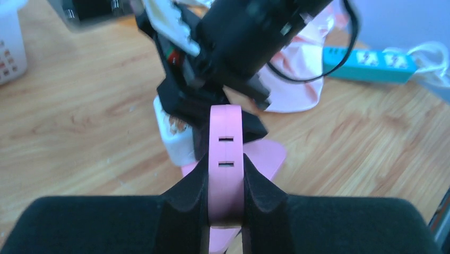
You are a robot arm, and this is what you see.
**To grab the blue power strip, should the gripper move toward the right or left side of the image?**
right

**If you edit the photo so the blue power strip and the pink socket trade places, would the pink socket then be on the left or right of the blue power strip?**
right

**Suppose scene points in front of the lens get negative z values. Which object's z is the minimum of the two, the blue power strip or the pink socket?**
the blue power strip

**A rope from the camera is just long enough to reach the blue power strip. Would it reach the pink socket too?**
yes

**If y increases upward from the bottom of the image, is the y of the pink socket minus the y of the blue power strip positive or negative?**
negative

